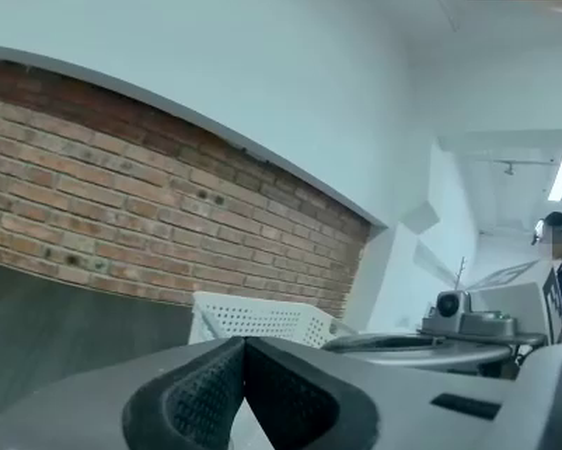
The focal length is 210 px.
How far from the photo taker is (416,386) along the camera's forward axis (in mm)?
51

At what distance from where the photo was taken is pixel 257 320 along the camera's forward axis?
0.466m

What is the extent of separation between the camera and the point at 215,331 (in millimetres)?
252

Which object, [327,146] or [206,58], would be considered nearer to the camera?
[206,58]

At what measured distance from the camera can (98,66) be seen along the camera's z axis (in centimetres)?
38.7

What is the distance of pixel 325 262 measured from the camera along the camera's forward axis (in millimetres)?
1211

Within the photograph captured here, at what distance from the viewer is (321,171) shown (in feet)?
3.072

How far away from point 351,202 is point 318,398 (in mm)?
1136

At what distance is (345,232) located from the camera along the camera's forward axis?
128.6cm

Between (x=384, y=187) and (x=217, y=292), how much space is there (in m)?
1.125

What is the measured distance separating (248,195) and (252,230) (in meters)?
0.152

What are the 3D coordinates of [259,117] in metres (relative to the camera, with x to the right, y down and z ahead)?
(-0.068, -0.396, 0.727)

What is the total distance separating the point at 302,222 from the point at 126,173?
2.623 ft

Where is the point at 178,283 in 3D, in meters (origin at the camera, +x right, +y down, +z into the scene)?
(-0.386, 0.227, 0.725)

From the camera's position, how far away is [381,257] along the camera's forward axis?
1331 millimetres

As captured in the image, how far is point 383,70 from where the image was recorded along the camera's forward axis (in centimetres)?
122.7

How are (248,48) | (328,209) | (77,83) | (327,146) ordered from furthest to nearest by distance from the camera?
(328,209) > (327,146) > (248,48) > (77,83)

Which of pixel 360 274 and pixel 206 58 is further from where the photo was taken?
pixel 360 274

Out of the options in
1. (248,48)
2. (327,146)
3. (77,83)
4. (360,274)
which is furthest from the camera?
(360,274)

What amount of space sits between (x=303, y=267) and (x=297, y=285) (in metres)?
0.101

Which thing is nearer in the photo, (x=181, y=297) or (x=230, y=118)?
(x=230, y=118)

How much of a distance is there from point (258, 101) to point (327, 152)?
0.388 meters

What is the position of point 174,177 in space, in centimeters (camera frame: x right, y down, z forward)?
(-37.4, -17.5, 68.2)
